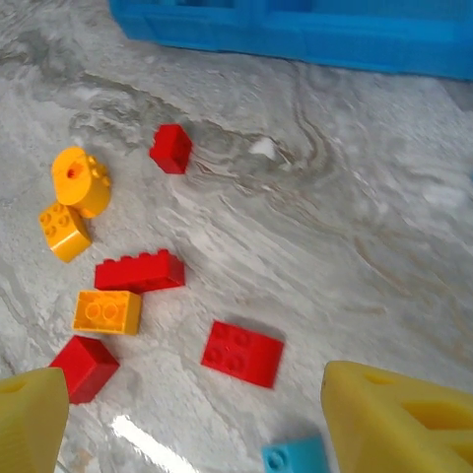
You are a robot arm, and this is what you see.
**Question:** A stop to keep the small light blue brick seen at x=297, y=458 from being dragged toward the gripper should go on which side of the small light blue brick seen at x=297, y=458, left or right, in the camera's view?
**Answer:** left

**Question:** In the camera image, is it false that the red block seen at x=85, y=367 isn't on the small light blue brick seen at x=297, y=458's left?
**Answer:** yes

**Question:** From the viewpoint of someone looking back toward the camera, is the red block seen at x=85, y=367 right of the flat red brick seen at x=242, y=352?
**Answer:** yes

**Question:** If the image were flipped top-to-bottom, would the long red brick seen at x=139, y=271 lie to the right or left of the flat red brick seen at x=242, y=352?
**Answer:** left

